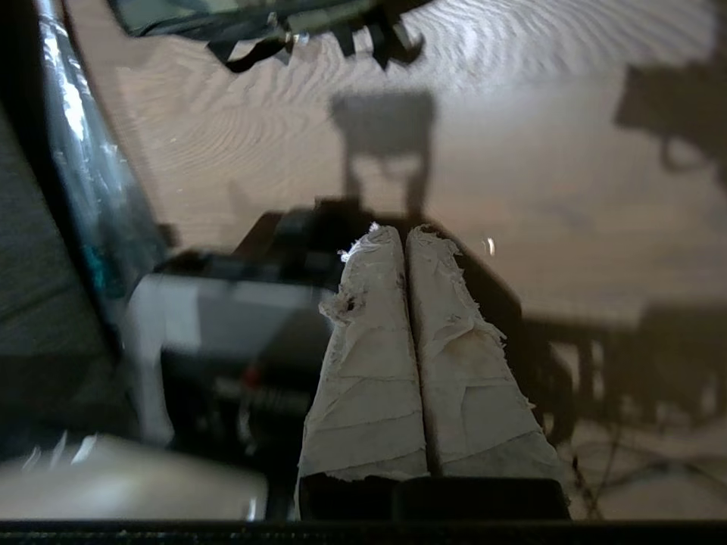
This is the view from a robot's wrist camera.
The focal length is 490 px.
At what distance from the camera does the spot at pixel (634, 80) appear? Seen from the camera, the spot at pixel (634, 80) lies at a depth of 20.4 inches.
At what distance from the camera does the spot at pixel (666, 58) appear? Seen from the camera, the spot at pixel (666, 58) lies at a depth of 19.6 inches.
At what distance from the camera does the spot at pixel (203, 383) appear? Seen from the camera, the spot at pixel (203, 383) lies at a depth of 22.5 inches.
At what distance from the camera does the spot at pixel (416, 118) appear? Seen from the camera, the spot at pixel (416, 118) lies at a depth of 24.3 inches.
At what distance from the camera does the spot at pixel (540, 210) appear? Seen from the camera, the spot at pixel (540, 210) lies at a depth of 24.2 inches.
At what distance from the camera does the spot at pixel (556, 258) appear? Seen from the camera, the spot at pixel (556, 258) lies at a depth of 25.1 inches.
